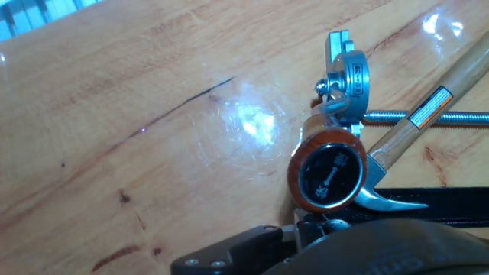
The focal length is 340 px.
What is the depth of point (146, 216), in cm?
41.5
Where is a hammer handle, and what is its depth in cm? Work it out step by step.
Pixel: (466, 72)
Opposite edges: (428, 92), (446, 111)
Apparent span = sqrt((446 - 428)^2 + (111 - 92)^2) = 26 px
True span: about 2.8 cm
Distance from the camera = focal length * true span / apparent span = 340 * 2.8 / 26 = 36.6 cm
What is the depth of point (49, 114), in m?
0.43
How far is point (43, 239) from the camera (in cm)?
41.3
